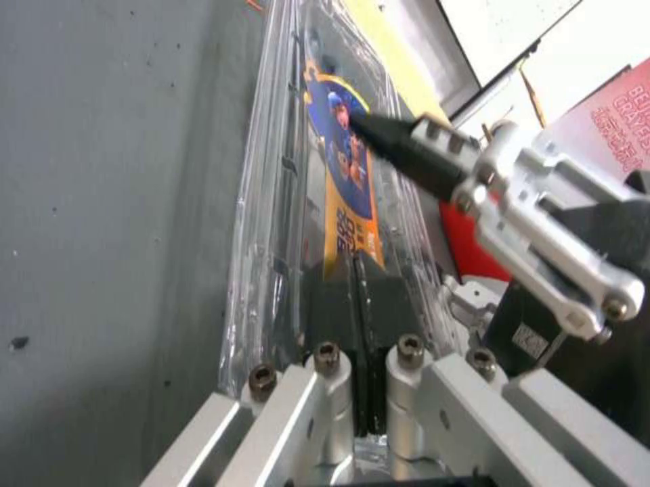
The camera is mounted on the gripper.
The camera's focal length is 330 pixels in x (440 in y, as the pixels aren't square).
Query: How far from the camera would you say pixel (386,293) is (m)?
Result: Roughly 0.111 m.
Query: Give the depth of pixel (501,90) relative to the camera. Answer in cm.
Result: Roughly 273.1 cm.
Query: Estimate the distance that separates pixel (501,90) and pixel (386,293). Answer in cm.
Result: Roughly 315.2 cm.
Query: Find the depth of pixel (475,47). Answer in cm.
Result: Roughly 255.6 cm.
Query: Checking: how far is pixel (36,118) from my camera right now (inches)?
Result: Roughly 3.3 in.
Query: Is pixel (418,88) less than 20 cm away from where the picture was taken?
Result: No.
